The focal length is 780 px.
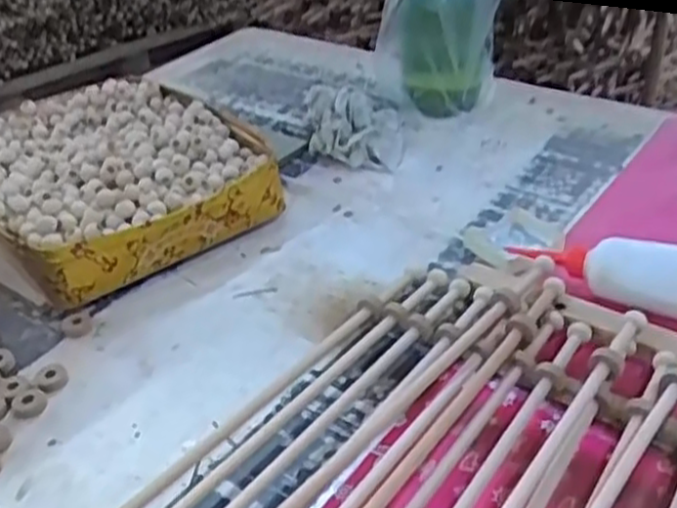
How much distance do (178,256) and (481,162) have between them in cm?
38.8

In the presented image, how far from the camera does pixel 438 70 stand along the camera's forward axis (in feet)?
3.31

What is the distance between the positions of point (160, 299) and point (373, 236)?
23.5cm

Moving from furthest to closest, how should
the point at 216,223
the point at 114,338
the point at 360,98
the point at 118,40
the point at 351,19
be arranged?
the point at 118,40 > the point at 351,19 > the point at 360,98 > the point at 216,223 > the point at 114,338

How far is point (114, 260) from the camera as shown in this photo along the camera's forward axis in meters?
0.72

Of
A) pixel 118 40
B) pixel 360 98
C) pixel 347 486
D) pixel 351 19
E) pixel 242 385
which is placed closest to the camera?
pixel 347 486

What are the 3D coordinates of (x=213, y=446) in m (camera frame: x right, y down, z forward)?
(-0.095, 0.146, 0.589)

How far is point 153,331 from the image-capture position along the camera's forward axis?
709mm

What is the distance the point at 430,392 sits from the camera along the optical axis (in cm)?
61.2

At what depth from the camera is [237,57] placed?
1279mm

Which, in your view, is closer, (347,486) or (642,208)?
(347,486)

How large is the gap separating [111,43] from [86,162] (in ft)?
6.94

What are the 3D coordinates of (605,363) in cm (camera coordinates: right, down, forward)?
(19.6, 8.1, 56.8)

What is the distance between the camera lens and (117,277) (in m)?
0.74

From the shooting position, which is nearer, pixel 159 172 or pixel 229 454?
pixel 229 454

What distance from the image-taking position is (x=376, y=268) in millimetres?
804

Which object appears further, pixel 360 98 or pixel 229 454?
pixel 360 98

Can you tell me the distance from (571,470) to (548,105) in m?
0.65

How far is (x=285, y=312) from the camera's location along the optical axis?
0.71 metres

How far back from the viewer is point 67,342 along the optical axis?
2.273 feet

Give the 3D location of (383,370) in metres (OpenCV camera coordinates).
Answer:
(0.036, 0.094, 0.627)

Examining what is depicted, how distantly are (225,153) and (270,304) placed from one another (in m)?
0.21

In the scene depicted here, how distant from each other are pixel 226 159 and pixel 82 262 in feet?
0.68
